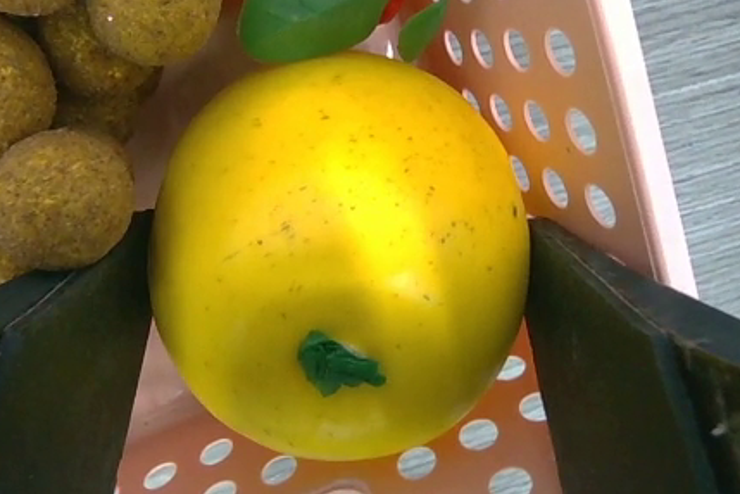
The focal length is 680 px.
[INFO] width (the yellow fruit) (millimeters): 67
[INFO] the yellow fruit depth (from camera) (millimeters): 107
